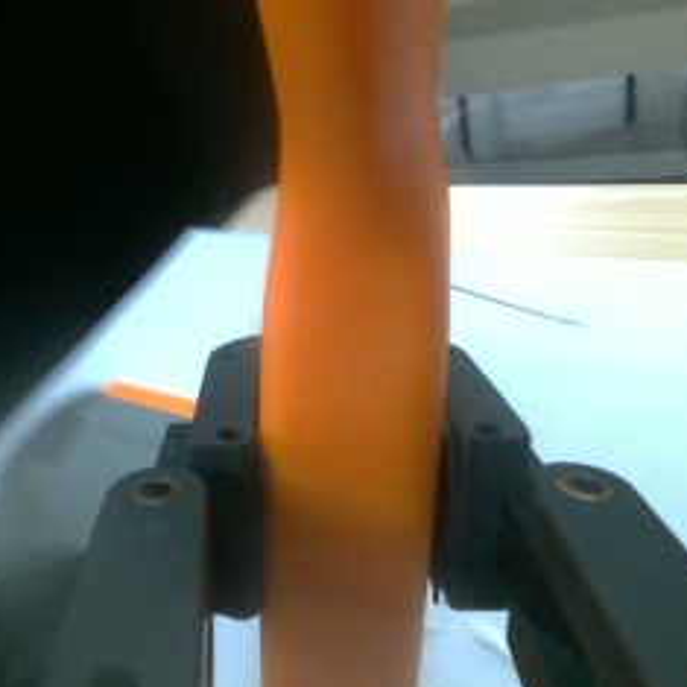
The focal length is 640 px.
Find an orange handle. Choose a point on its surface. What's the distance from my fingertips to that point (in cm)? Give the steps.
Where the fingertips would meet: at (324, 386), depth: about 11.2 cm
Orange handle: at (355, 328), depth: about 7.6 cm
Ahead = object depth - fingertip depth = 7.6 - 11.2 = -3.6 cm
Right of the fingertips: about 0.1 cm
Down from the fingertips: about -0.9 cm
Total distance = sqrt(ahead^2 + right^2 + down^2) = sqrt((-3.6)^2 + 0.1^2 + (-0.9)^2) = 3.7 cm
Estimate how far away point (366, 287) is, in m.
0.075
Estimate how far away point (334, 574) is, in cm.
8.3
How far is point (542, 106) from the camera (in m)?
1.762
